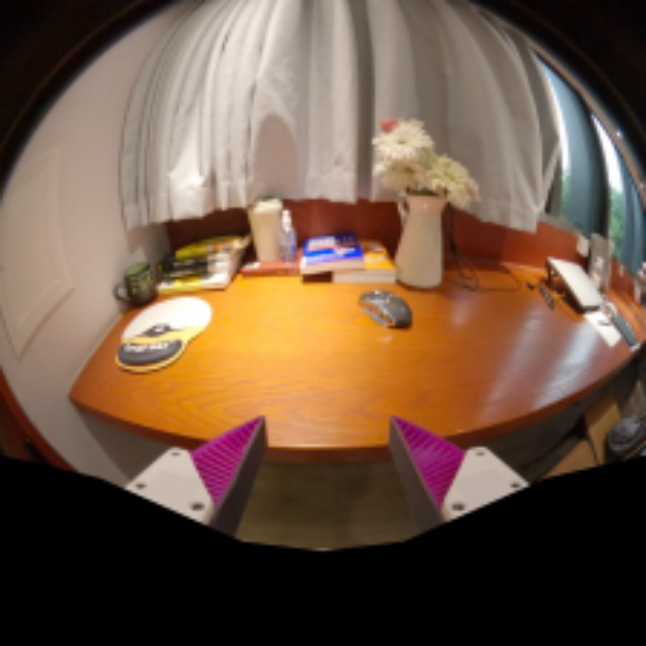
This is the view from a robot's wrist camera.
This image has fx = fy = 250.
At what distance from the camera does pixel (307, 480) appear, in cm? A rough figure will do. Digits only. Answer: 96
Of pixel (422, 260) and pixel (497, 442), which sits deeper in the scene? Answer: pixel (497, 442)
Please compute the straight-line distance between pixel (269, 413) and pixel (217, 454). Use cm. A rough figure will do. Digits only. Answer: 21
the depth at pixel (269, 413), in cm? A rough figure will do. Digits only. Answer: 31
